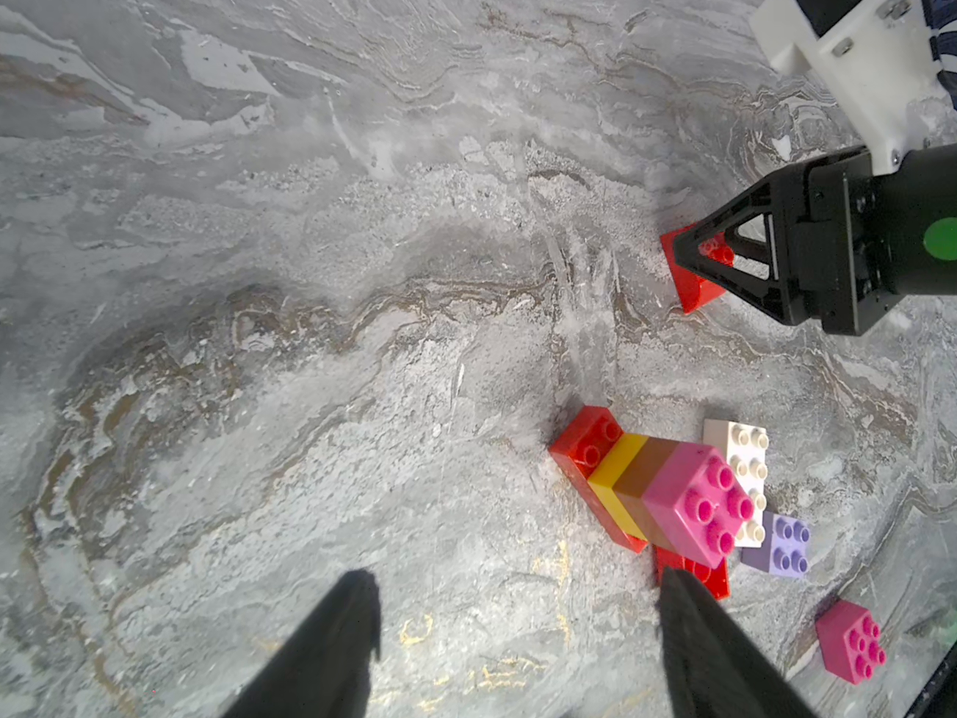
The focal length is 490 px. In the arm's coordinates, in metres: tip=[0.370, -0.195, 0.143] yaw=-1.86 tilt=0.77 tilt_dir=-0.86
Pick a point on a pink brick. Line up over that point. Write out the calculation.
Pink brick: at (847, 630)
Spot straight below the gripper: (379, 493)
Offset right in the image ≈ 0.292 m
Offset up in the image ≈ -0.101 m
Image right, in the arm's axes = (cos(yaw), sin(yaw)) = (cos(-1.86), sin(-1.86)) = (-0.285, -0.958)
Image up, in the arm's axes = (-sin(yaw), cos(yaw)) = (0.958, -0.285)
Move = offset right · image right + offset up · image up = 0.292 · (-0.285, -0.958) + (-0.101) · (0.958, -0.285) = (-0.180, -0.251) m
New position = tip + move = (0.370, -0.195) + (-0.180, -0.251) = (0.190, -0.446) m
Distance to move = √((-0.180)² + (-0.251)²) = 0.309 m
Lined up before moving (within 0.02 m)? 0.309 ≥ 0.02, so no
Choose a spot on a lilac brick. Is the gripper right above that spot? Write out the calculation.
Lilac brick: at (784, 559)
Spot straight below the gripper: (379, 493)
Offset right in the image ≈ 0.232 m
Offset up in the image ≈ -0.052 m
Image right, in the arm's axes = (cos(yaw), sin(yaw)) = (cos(-1.86), sin(-1.86)) = (-0.285, -0.958)
Image up, in the arm's axes = (-sin(yaw), cos(yaw)) = (0.958, -0.285)
Move = offset right · image right + offset up · image up = 0.232 · (-0.285, -0.958) + (-0.052) · (0.958, -0.285) = (-0.116, -0.207) m
New position = tip + move = (0.370, -0.195) + (-0.116, -0.207) = (0.254, -0.402) m
Distance to move = √((-0.116)² + (-0.207)²) = 0.237 m
Lined up (within 0.02 m)? 0.237 ≥ 0.02, so no
